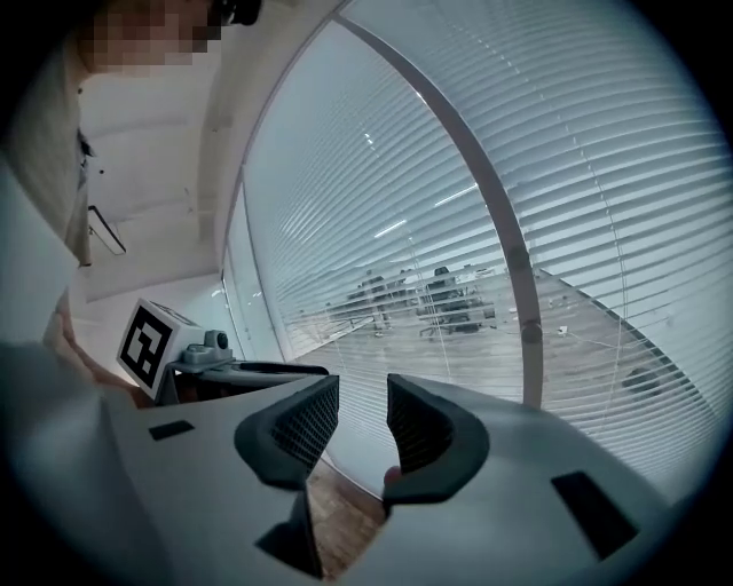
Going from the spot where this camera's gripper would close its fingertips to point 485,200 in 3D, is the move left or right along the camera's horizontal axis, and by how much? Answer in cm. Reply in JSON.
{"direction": "right", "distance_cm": 17.3}

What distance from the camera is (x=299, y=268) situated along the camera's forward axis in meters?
0.606

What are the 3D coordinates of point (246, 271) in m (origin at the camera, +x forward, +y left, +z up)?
(1.173, 0.897, 0.144)

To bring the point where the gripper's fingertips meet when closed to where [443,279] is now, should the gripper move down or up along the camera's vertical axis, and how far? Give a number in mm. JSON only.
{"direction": "up", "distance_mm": 72}

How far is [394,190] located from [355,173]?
0.122 m

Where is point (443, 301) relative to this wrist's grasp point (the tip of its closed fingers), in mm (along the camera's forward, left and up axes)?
(187, -150, 33)

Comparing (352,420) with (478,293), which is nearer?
(478,293)

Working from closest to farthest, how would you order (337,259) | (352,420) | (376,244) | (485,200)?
1. (485,200)
2. (376,244)
3. (337,259)
4. (352,420)

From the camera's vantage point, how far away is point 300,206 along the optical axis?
53.2 cm

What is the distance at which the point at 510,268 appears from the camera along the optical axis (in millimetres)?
192

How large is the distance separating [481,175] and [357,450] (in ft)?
3.397

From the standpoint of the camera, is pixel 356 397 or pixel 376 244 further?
pixel 356 397

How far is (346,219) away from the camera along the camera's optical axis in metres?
0.411

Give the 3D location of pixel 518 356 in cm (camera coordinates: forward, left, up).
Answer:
(21.4, -24.9, -10.7)

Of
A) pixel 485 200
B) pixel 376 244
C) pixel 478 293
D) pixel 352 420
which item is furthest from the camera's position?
pixel 352 420

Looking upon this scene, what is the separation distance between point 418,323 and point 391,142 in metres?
0.375

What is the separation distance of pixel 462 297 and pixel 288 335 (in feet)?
2.650

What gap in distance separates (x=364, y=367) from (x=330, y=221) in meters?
0.425

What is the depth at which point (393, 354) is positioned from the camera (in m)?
0.395

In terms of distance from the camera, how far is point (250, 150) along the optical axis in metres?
0.851

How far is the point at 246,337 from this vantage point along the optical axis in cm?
188.1

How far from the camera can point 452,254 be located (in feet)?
0.875

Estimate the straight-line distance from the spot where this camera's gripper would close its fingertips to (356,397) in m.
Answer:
0.530

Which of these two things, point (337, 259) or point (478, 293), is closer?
point (478, 293)

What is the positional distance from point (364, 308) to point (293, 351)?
589 mm

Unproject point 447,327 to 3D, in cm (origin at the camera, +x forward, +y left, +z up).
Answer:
(29.7, -15.3, -6.9)

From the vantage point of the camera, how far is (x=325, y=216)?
1.505ft
